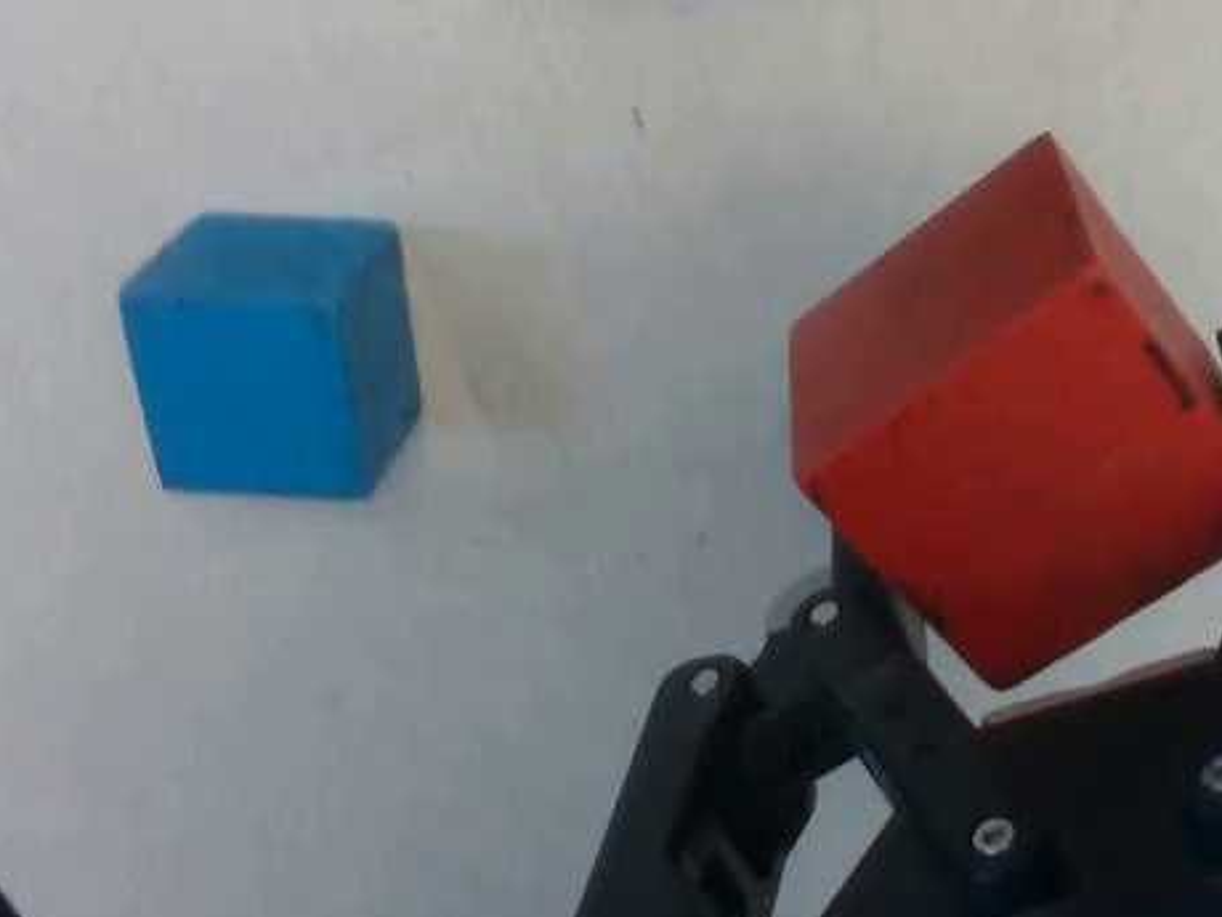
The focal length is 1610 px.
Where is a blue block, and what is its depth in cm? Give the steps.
Position in the image: (266, 325)
Endpoints: (131, 356), (413, 356)
Size in pixels = 413 − 131 = 282 px
Physical size ≈ 6.6 cm
Distance = focal length × physical size ÷ size in pixels = 1610 × 6.6 ÷ 282 = 37.7 cm
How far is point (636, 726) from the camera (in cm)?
47.9
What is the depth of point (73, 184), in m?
0.393
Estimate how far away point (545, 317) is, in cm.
40.5
